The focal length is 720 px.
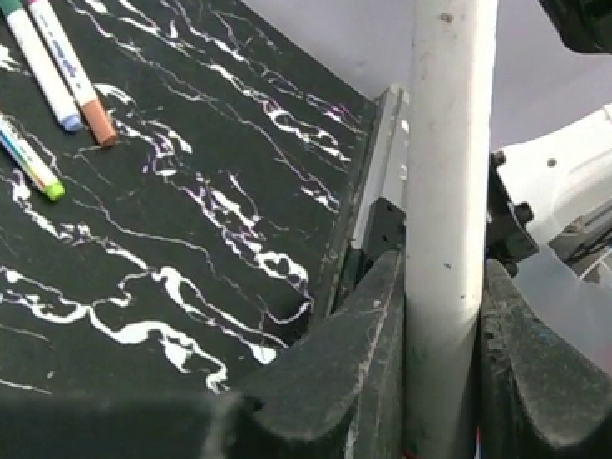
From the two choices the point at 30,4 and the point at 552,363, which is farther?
the point at 30,4

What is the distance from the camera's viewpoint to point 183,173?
1.741 feet

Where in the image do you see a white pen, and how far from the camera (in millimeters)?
(449, 110), 102 millimeters

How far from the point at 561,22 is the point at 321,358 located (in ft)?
0.783

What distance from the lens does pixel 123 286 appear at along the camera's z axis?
453 millimetres

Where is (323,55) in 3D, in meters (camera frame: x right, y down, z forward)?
(0.020, -0.183, 0.758)

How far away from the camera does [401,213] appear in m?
0.647

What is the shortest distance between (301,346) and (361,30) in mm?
678

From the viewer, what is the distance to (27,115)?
0.480 meters

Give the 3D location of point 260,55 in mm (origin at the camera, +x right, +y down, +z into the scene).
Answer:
(-39, -160, 672)

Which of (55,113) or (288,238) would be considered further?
(288,238)

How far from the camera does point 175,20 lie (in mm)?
624

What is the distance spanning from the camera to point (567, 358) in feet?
0.282

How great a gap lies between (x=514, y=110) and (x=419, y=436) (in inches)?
27.93

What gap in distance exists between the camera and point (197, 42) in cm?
62.3

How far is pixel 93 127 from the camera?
499 mm

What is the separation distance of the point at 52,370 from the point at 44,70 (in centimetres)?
20.3

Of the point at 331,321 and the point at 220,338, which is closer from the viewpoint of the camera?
the point at 331,321
